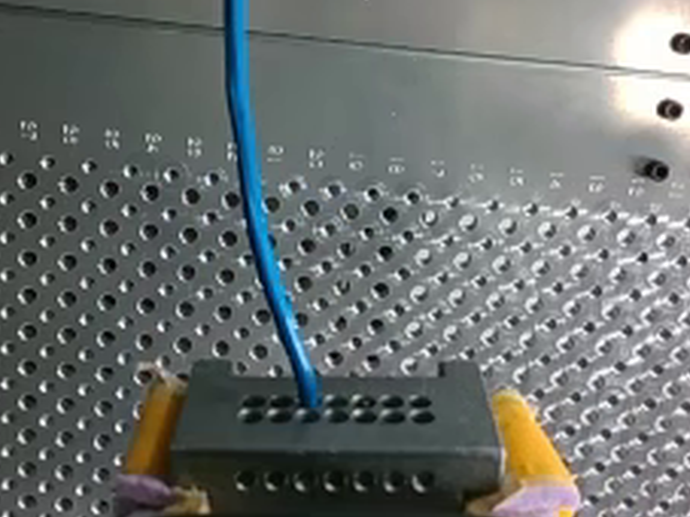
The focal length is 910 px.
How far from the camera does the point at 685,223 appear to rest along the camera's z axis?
465mm

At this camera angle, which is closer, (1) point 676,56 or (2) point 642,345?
(1) point 676,56

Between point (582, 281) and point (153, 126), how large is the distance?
229 mm

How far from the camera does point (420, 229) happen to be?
0.461m

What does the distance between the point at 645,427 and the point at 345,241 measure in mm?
194

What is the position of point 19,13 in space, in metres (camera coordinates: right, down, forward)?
(-0.151, -0.114, 0.427)

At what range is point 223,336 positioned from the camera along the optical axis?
474 millimetres

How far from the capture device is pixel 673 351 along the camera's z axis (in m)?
0.485

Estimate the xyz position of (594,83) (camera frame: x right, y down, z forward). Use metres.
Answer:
(0.119, -0.083, 0.443)

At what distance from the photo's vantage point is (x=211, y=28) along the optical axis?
43.3 centimetres

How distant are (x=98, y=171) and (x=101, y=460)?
0.159 m

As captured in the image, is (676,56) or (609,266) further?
(609,266)

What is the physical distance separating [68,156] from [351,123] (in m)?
0.139

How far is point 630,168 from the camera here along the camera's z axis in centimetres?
45.5

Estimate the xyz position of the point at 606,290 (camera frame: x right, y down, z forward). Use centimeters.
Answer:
(13.4, 1.7, 47.3)

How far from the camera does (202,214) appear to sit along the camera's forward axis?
456 millimetres

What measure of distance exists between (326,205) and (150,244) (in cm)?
9.1

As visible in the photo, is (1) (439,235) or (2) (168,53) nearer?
(2) (168,53)

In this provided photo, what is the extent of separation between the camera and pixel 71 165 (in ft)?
1.465

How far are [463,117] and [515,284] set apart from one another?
92 mm

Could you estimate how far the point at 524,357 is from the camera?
483 mm
